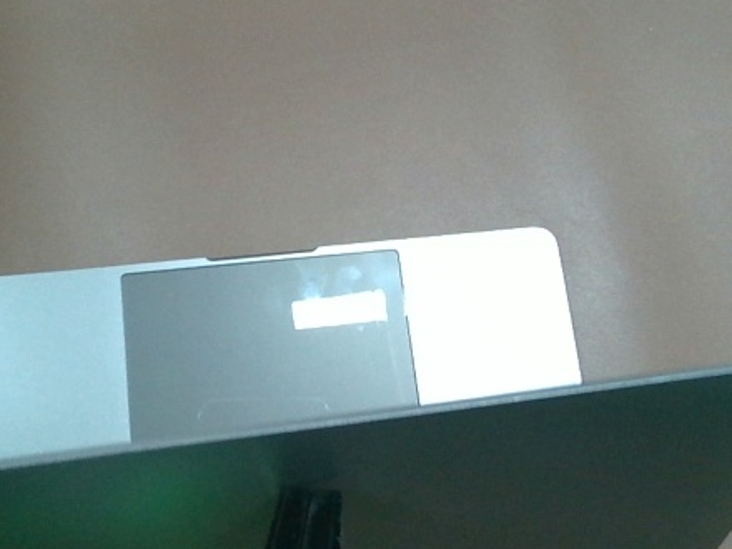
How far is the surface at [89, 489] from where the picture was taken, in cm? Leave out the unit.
14.0
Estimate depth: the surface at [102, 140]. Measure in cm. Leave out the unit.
32.2
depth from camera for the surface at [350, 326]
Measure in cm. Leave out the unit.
31.4
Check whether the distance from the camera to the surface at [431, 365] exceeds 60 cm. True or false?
false
